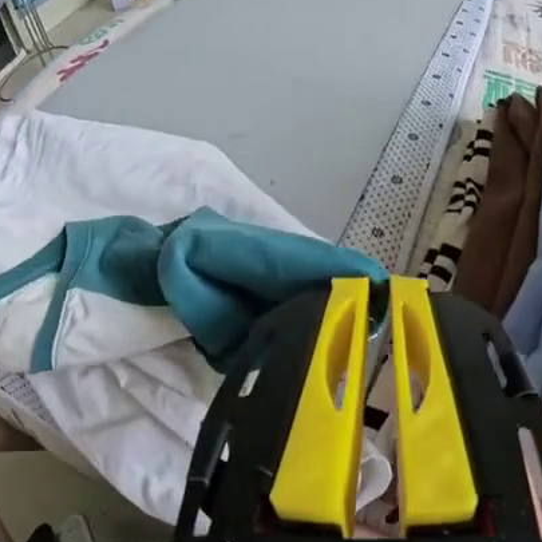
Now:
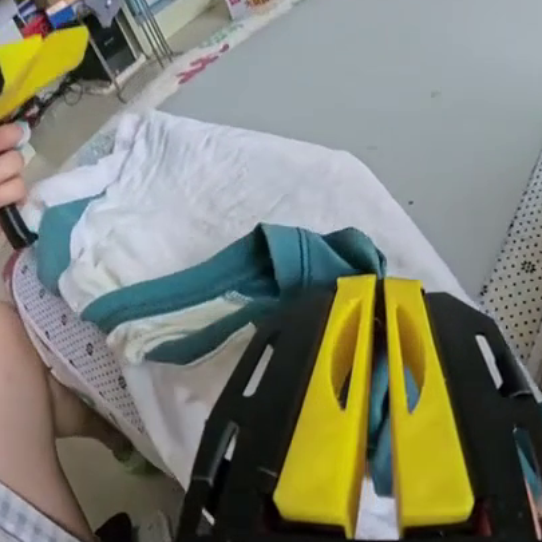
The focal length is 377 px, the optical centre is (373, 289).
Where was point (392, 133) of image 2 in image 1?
[256, 121]
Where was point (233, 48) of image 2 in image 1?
[113, 44]
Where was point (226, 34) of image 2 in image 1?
[107, 29]
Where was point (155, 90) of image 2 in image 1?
[37, 88]
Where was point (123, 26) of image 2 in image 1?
[6, 20]
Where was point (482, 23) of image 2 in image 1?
[349, 17]
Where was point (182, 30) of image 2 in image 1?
[63, 22]
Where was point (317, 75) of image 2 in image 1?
[190, 69]
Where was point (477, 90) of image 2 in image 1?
[336, 79]
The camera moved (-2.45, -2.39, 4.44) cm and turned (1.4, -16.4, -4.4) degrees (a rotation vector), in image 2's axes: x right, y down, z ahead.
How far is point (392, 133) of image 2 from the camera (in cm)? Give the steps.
Same point in image 1: (256, 121)
Lens distortion: too large to triangulate
Depth by eye ~ 41.4 cm
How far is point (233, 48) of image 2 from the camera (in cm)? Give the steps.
Same point in image 1: (113, 44)
Lens distortion: too large to triangulate
Depth by eye ~ 58.4 cm
